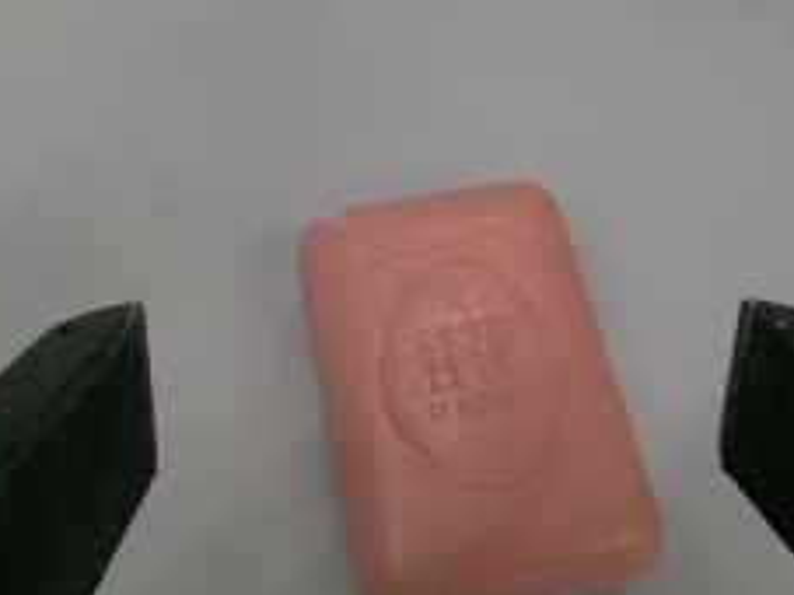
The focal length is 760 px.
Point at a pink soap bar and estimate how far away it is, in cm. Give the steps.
Position in the image: (501, 509)
Edge pixels: (330, 429), (611, 372)
Apparent span = sqrt((611 - 330)**2 + (429 - 372)**2) = 287 px
Real span ~ 5.1 cm
Depth = focal length * real span / apparent span = 760 * 5.1 / 287 = 13.5 cm
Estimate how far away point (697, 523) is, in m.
0.15
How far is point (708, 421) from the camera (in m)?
0.16
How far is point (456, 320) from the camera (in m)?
0.14
